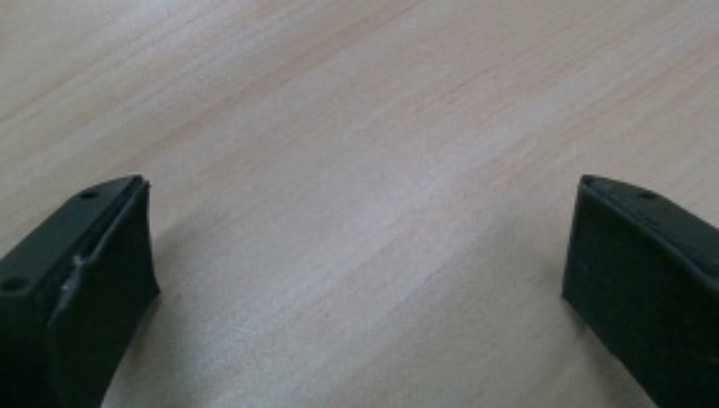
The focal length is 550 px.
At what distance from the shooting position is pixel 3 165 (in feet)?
0.386

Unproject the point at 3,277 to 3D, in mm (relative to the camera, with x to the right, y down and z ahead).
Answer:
(-40, 8, 58)

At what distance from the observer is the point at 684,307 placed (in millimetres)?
76

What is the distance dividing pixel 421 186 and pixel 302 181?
2.7 cm

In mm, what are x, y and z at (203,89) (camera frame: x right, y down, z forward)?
(-38, -28, 131)

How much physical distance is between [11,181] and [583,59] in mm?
144

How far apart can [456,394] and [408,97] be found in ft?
0.225

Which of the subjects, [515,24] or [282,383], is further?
[515,24]

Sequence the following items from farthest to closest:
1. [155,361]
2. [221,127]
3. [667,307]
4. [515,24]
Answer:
[515,24]
[221,127]
[155,361]
[667,307]

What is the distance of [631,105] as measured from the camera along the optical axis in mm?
143

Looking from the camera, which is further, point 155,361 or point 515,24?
point 515,24

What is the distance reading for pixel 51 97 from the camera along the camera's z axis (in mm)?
126

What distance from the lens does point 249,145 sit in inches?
5.00

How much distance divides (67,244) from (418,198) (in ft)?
0.258

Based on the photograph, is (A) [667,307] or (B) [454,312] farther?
(B) [454,312]

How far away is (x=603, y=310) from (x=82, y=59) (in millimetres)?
127

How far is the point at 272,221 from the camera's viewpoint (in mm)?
120

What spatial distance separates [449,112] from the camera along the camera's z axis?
0.136m

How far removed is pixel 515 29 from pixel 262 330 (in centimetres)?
10.2

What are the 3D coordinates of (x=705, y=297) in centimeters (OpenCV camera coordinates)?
(4.2, 1.1, 7.2)

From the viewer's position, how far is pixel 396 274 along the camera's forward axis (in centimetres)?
11.9

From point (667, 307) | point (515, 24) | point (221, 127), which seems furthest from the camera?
point (515, 24)

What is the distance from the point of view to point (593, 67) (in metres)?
0.146
